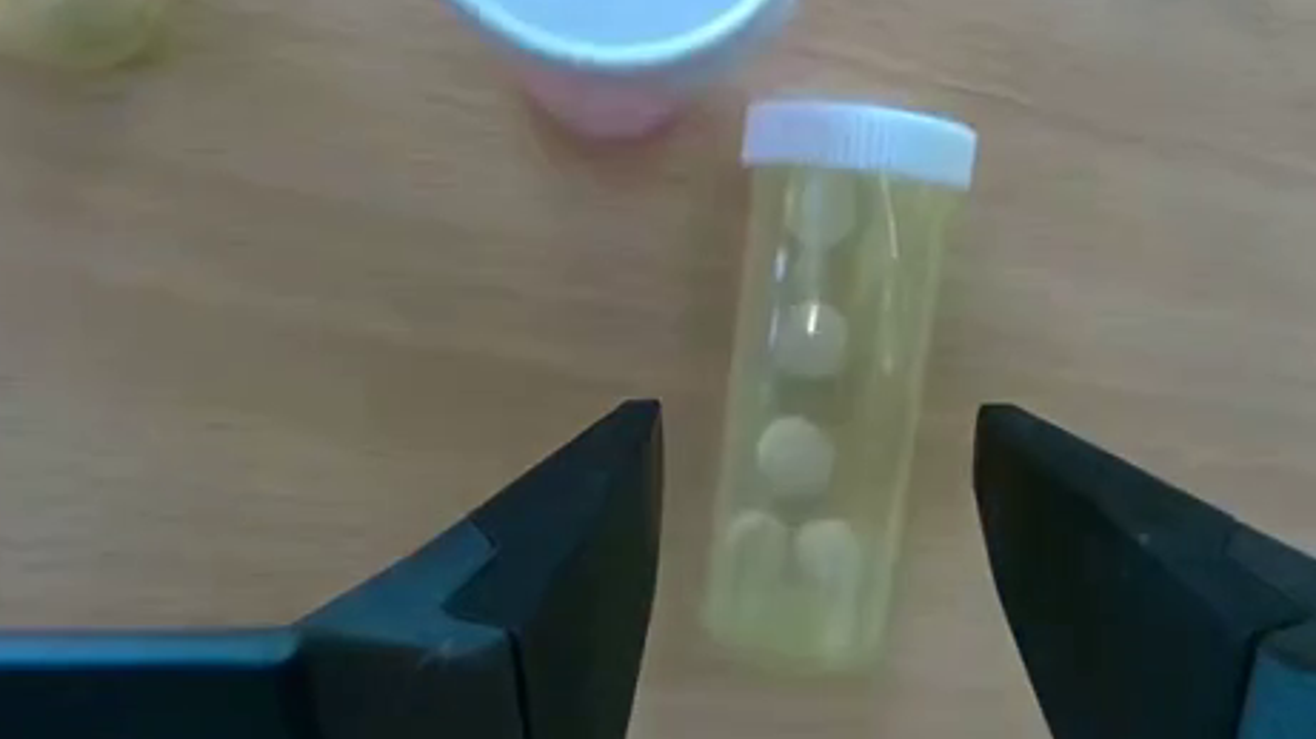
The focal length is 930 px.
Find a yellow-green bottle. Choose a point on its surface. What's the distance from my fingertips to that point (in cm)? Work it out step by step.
Where the fingertips would meet: pixel (824, 442), depth: about 11.0 cm
Yellow-green bottle: pixel (823, 400), depth: about 11.3 cm
Ahead = object depth - fingertip depth = 11.3 - 11.0 = 0.3 cm
Right of the fingertips: about 0.0 cm
Down from the fingertips: about -0.4 cm
Distance = sqrt(ahead^2 + right^2 + down^2) = sqrt(0.3^2 + 0.0^2 + (-0.4)^2) = 0.5 cm
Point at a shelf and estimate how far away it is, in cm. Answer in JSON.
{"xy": [1303, 186], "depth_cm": 13.3}
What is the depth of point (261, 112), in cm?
11.3
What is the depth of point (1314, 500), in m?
0.136
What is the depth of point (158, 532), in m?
0.113
